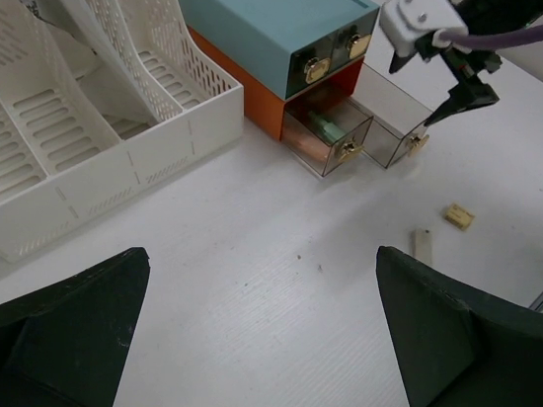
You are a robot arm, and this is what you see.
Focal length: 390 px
Q1. Does the surface at [101, 221] or the surface at [62, 85] sit farther from the camera?
A1. The surface at [62, 85].

Q2. Estimate the camera's range to the surface at [97, 245]. Answer in inches.
A2. Roughly 17.4 inches.

Q3. Please determine whether the surface at [393, 365] is closer to the camera than the surface at [169, 223]. Return a boolean.
A3. True

Q4. how much further back is the surface at [201, 92] compared to the surface at [229, 233]
Answer in inches.
A4. Roughly 4.2 inches.

Q5. What distance is there between the surface at [201, 92] and the surface at [169, 223] in inches?
A5. Roughly 8.5 inches.

